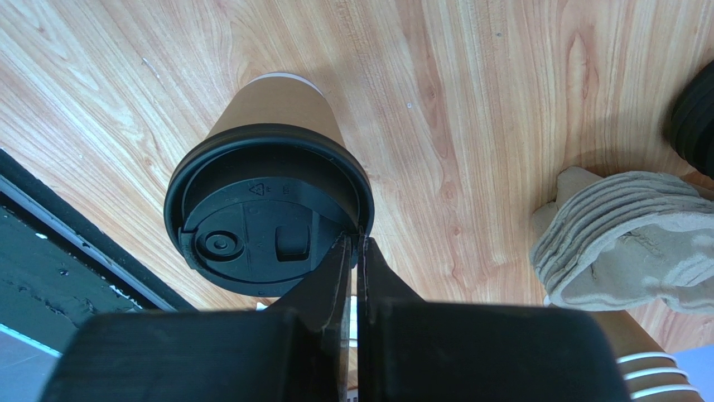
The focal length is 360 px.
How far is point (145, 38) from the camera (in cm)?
19.3
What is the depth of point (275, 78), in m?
0.21
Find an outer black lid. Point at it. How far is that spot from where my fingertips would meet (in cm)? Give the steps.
Where the fingertips would meet: at (350, 241), depth ≈ 14.9 cm
Outer black lid: at (269, 193), depth ≈ 13.2 cm
Ahead = object depth − fingertip depth = 13.2 − 14.9 = -1.7 cm
Right of the fingertips ≈ -3.0 cm
Down from the fingertips ≈ -1.9 cm
Straight-line distance = √(ahead² + right² + down²) = √((-1.7)² + (-3.0)² + (-1.9)²) = 3.9 cm
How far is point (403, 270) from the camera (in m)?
0.35
